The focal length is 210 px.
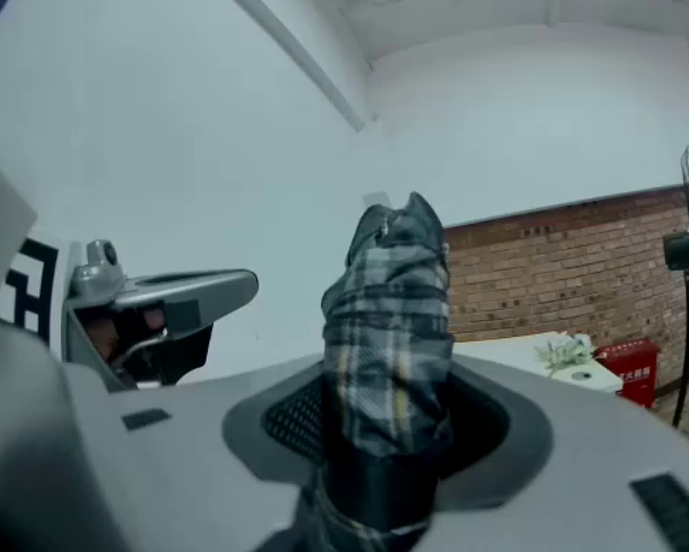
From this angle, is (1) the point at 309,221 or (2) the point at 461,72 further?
(2) the point at 461,72

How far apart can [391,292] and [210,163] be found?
2.042 ft

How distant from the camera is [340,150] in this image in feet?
3.46

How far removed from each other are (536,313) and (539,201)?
2.170 ft

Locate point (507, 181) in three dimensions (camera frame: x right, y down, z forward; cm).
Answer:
(91.6, -52.4, 91.9)

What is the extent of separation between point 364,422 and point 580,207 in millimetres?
1640

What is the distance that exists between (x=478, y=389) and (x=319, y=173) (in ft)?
3.19

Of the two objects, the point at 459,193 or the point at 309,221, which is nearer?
the point at 309,221

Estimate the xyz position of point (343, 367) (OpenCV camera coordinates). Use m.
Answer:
(-0.001, 0.035, 0.081)

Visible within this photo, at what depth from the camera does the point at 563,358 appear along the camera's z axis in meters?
0.46

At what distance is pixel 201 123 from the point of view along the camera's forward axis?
17.58 inches

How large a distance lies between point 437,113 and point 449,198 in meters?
0.66

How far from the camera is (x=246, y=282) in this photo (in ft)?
0.55

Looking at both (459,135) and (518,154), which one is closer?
(518,154)

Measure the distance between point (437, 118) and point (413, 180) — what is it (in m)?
0.51

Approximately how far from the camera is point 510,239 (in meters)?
1.04

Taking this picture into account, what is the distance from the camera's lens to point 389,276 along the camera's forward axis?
3.13 inches

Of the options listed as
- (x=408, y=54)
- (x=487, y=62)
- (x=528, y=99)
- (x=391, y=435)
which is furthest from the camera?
(x=408, y=54)

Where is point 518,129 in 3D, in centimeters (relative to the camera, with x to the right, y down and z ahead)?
(104.1, -88.5, 84.6)

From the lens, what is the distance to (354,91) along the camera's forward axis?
3.749 ft

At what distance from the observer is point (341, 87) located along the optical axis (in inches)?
38.20

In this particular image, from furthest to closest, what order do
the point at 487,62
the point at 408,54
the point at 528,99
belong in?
the point at 408,54
the point at 487,62
the point at 528,99

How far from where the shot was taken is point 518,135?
85.1cm
